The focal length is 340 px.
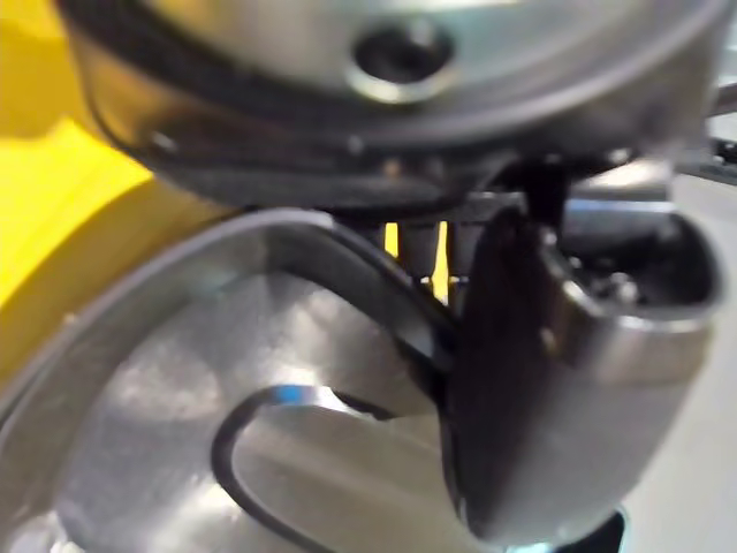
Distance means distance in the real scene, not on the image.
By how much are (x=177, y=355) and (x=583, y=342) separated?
9.3cm

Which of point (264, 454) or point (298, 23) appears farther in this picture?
point (264, 454)

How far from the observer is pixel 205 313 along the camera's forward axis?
0.289ft

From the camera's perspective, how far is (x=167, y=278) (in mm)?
75

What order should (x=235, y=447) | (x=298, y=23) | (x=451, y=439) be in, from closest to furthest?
1. (x=298, y=23)
2. (x=451, y=439)
3. (x=235, y=447)

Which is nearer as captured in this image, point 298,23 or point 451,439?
point 298,23

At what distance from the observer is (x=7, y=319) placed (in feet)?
0.244

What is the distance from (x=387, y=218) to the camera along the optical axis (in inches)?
3.11

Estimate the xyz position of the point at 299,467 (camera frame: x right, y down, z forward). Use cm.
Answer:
(-2.7, 5.6, 11.2)

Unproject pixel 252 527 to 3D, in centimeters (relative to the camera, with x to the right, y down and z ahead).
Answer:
(-4.3, 7.6, 11.2)

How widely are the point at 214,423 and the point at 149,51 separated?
0.093m

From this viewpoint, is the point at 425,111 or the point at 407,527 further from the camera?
the point at 407,527

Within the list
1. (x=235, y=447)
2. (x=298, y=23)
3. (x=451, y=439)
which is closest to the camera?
(x=298, y=23)

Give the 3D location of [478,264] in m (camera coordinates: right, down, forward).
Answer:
(0.017, -0.006, 0.064)

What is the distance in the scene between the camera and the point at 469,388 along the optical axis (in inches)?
2.61

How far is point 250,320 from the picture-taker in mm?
92

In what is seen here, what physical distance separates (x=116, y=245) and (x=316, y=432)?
0.077 metres

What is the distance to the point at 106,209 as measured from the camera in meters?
0.084

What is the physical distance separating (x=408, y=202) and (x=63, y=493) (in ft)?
0.372

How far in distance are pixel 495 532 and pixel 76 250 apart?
11.0 centimetres

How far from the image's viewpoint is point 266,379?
0.329ft

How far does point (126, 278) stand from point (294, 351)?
0.043 metres

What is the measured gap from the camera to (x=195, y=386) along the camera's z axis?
95 mm
